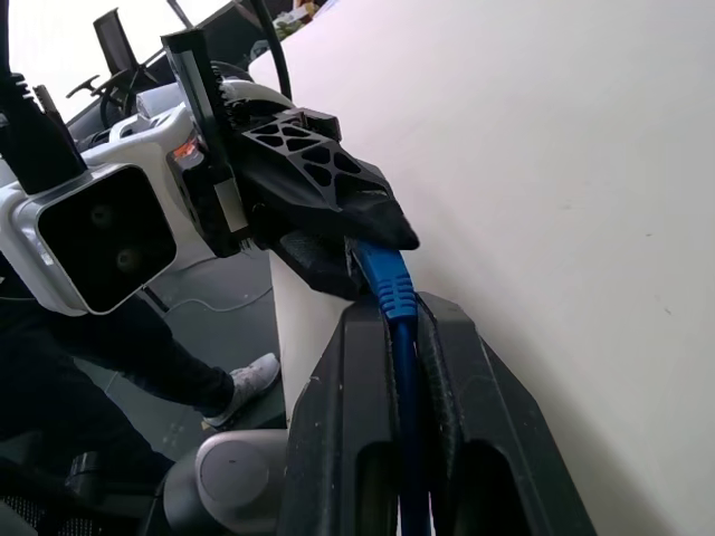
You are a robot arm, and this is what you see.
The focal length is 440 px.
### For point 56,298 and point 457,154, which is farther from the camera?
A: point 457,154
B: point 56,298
A

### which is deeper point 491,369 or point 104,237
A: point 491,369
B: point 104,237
B

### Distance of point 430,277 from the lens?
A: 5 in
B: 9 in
B

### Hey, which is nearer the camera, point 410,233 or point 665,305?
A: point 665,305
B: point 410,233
B

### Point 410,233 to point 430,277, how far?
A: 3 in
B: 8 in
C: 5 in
C

